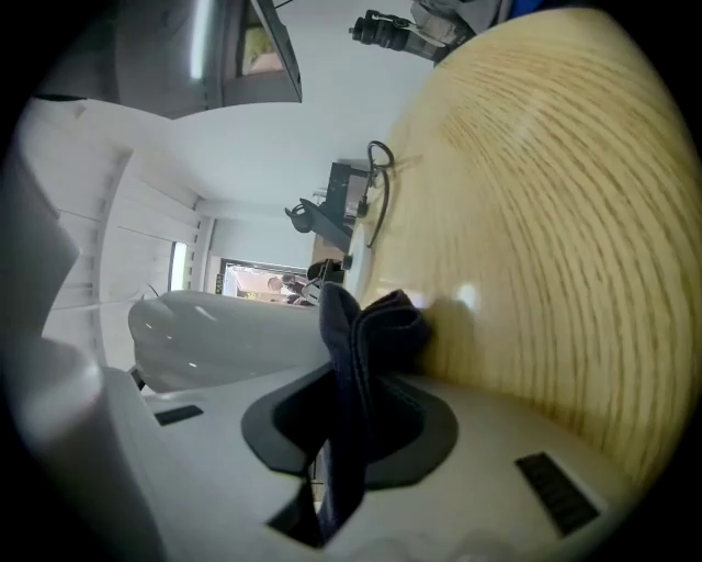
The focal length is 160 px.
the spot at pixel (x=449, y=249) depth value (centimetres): 8
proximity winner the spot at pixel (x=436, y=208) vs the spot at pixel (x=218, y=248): spot at pixel (x=436, y=208)
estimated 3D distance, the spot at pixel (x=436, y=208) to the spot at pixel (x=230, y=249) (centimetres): 291
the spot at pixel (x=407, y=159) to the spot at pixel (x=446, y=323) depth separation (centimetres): 7
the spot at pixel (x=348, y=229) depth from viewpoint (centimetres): 94
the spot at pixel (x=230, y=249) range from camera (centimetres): 221
